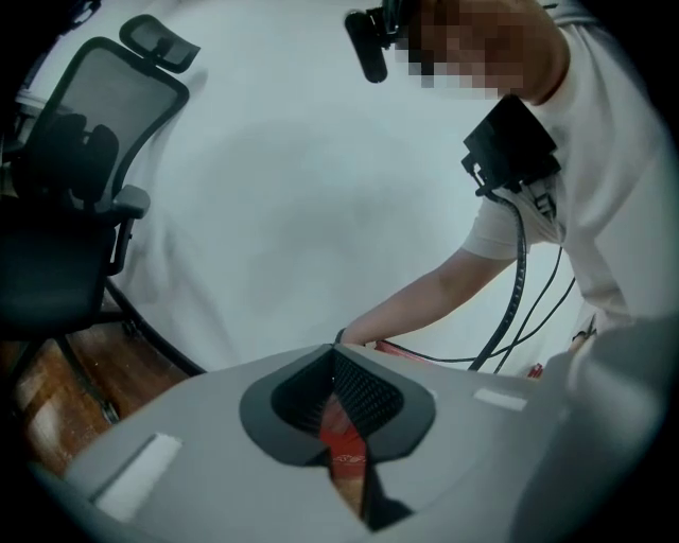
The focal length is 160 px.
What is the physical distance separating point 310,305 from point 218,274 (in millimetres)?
272

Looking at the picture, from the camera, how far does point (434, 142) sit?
1.148 feet

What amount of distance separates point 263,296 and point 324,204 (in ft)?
0.914

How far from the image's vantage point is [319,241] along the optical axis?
374mm

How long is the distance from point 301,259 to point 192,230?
329mm

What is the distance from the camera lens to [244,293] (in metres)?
0.389

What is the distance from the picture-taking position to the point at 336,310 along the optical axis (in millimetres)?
391

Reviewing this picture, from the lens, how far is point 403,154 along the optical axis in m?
0.352

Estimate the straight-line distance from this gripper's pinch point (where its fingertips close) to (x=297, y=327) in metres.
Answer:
0.323

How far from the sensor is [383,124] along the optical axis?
0.338 meters

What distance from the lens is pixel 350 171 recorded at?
1.165ft

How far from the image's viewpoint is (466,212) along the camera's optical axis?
1.238 ft

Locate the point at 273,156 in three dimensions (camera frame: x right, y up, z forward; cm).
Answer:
(-16.9, 29.0, 33.8)

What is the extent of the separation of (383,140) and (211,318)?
70.6 cm

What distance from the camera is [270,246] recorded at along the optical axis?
37.2 cm

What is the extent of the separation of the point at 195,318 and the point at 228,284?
0.651 ft

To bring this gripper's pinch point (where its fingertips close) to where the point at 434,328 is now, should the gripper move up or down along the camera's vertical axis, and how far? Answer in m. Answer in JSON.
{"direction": "down", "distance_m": 0.111}

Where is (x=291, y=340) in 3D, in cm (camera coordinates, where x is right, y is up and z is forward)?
(-13.1, -18.8, 39.8)

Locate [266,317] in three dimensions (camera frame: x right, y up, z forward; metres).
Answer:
(-0.196, -0.126, 0.397)

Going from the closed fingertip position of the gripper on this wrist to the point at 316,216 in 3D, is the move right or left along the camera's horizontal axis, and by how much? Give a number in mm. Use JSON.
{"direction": "left", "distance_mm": 64}

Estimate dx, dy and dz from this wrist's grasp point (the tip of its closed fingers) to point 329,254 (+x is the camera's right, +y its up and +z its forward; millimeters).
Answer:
(-34, 93, 268)

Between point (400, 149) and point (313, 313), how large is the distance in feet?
1.605
